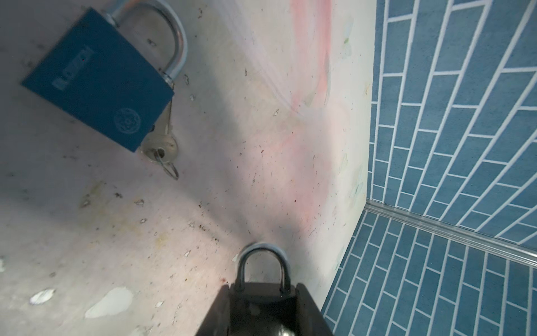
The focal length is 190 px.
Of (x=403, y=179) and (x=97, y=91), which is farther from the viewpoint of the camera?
(x=403, y=179)

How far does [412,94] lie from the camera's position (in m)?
0.39

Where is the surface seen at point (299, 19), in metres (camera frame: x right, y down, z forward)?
(0.034, -0.137, 0.169)

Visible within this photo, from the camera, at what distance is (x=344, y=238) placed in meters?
0.56

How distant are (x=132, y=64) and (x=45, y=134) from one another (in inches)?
1.65

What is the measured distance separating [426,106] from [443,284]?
0.50 m

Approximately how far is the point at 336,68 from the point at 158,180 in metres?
0.25

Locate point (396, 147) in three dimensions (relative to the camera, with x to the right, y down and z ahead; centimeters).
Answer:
(36.2, -8.9, 50.2)

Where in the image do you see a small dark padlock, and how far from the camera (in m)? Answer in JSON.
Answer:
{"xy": [263, 294], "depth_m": 0.087}

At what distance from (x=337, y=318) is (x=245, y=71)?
72.3cm

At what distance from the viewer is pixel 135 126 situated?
0.09m

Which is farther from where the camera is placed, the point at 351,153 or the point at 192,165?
the point at 351,153

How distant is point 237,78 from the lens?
0.14 metres

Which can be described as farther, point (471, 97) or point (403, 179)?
point (403, 179)

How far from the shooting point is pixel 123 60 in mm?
75

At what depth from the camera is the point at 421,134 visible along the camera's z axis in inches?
17.24

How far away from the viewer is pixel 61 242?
0.09m

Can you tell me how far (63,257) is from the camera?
8.7 centimetres
